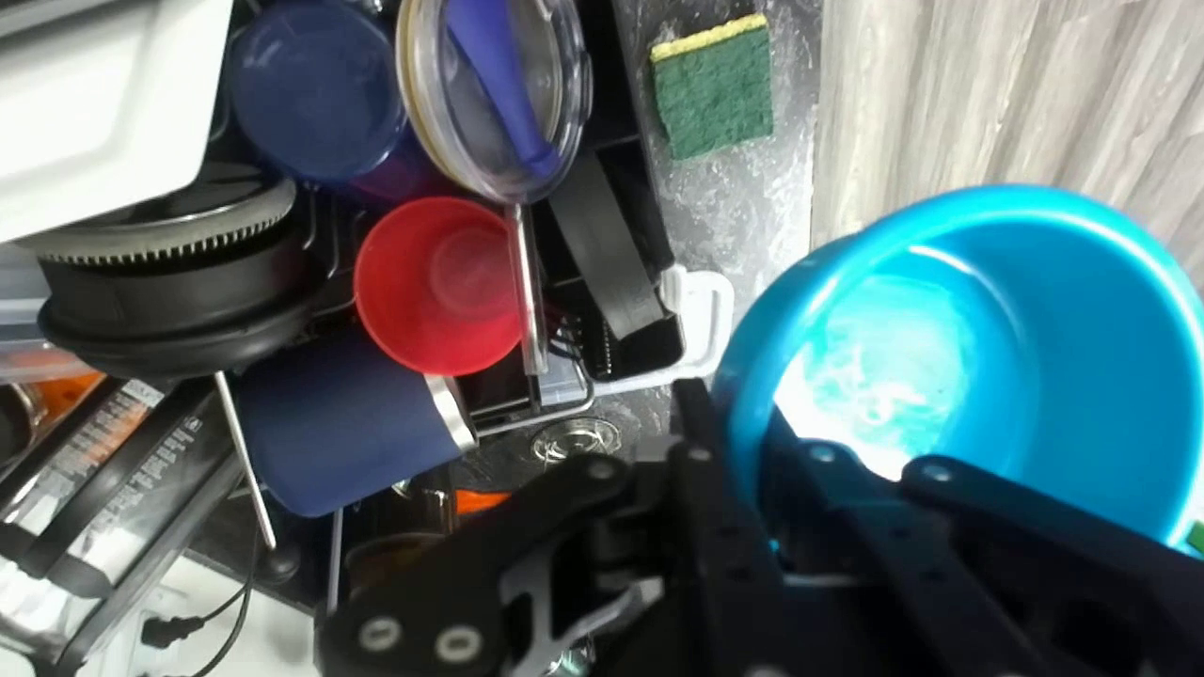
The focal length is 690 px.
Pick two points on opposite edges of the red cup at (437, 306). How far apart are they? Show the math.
Physical size ≈ 7.6 cm
Endpoints: (424, 198), (446, 375)
Size in the image = √((446 − 424)² + (375 − 198)²) = 178 px
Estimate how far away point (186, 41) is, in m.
0.189
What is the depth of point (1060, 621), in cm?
10.3
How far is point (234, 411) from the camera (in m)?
0.312
